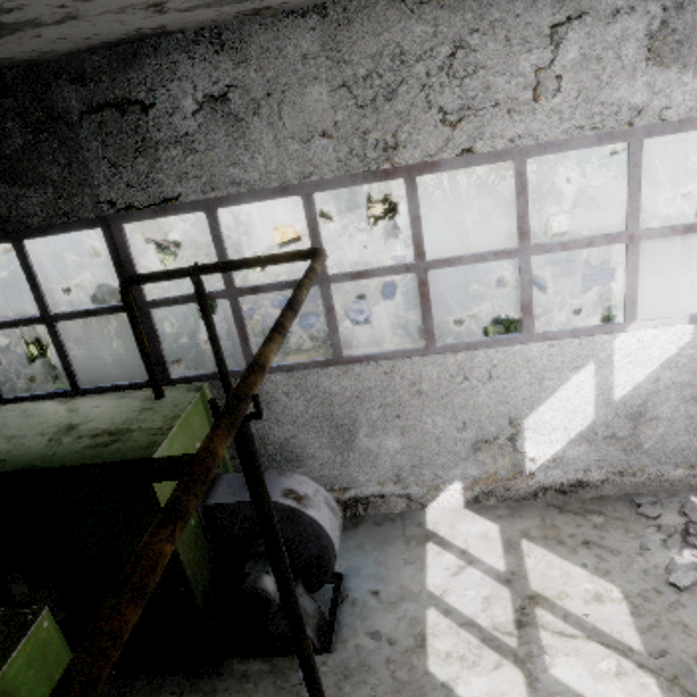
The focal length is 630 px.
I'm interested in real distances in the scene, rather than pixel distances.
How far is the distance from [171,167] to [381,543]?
5889 mm

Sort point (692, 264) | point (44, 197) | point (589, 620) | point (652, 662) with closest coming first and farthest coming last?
point (652, 662) → point (589, 620) → point (44, 197) → point (692, 264)

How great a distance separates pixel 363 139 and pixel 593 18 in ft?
9.02

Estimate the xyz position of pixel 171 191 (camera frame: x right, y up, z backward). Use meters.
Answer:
(-2.25, 1.95, -8.33)

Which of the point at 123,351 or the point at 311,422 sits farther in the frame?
the point at 123,351

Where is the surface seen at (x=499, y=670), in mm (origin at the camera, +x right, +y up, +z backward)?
(1704, -3633, -6765)

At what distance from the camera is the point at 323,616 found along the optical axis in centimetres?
785

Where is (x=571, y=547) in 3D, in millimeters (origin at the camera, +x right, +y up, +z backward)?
(3055, -2755, -8404)

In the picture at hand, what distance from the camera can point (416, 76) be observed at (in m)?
7.54

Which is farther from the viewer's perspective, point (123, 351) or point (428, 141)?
point (123, 351)

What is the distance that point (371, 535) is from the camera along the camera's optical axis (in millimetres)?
9385

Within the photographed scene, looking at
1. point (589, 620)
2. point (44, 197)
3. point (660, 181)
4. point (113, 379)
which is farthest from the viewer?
point (660, 181)

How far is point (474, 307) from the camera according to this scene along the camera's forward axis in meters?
14.7

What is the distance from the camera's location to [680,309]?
14.3 m

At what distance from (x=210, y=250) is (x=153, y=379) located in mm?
7408

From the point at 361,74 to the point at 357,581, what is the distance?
21.0 feet

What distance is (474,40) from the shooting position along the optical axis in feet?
24.1

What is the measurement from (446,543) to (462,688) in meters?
2.46

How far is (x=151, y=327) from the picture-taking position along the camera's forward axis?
9117 mm

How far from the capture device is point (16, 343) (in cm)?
1990

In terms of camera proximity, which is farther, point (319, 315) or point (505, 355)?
point (319, 315)

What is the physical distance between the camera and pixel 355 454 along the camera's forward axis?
9506 mm

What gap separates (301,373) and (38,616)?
16.8ft
